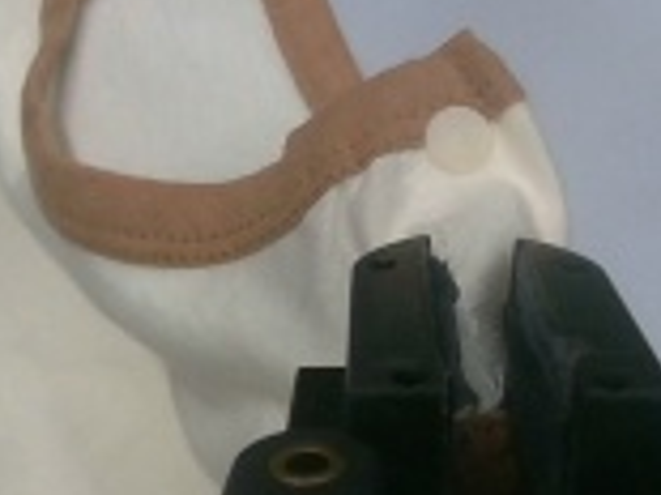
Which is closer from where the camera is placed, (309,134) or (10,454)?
(309,134)

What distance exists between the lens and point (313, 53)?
0.483ft

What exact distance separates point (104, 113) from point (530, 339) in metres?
0.090

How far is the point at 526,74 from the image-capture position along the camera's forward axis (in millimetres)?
325

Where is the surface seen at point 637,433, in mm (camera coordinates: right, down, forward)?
(25, 15, 73)

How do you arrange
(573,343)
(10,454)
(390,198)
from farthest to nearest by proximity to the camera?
(10,454), (390,198), (573,343)

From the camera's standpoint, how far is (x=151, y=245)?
13.4 centimetres

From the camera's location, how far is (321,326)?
0.124 m

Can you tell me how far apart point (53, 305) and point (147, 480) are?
55 mm

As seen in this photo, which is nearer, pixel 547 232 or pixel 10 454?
pixel 547 232

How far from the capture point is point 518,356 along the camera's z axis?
3.58 inches

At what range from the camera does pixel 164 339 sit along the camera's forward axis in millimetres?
139

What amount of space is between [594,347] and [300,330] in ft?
0.173

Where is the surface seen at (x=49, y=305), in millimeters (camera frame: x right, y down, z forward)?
(-73, 15, 245)

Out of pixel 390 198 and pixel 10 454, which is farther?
pixel 10 454

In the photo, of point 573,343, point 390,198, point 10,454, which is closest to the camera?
point 573,343

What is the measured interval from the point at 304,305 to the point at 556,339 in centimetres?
4.8

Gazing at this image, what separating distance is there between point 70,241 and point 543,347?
0.279 feet

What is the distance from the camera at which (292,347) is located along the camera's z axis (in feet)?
0.416

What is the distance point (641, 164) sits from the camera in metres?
0.308

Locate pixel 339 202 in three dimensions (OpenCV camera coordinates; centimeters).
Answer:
(0.1, -0.6, 12.2)

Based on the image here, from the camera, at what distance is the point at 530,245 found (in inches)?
4.24
